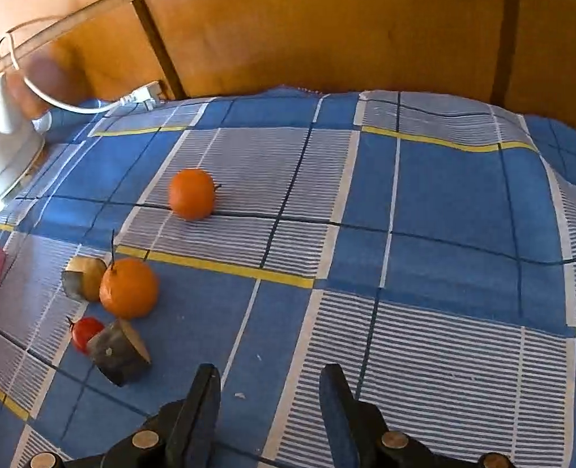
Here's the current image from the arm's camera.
Operator: Using depth, how far is the tomato near (87,332) from the big orange near (129,287)?
[A] 4.3 cm [B] 2.2 cm
Robot: [A] 4.3 cm
Operator: From where this photo was taken, how far away is the tomato near (87,332)?
[A] 10.0 cm [B] 19.1 cm [C] 36.4 cm
Robot: [B] 19.1 cm
Operator: How far does the camera sit from the big orange near (129,287)?
[A] 30.2 cm [B] 20.0 cm [C] 45.8 cm
Robot: [B] 20.0 cm
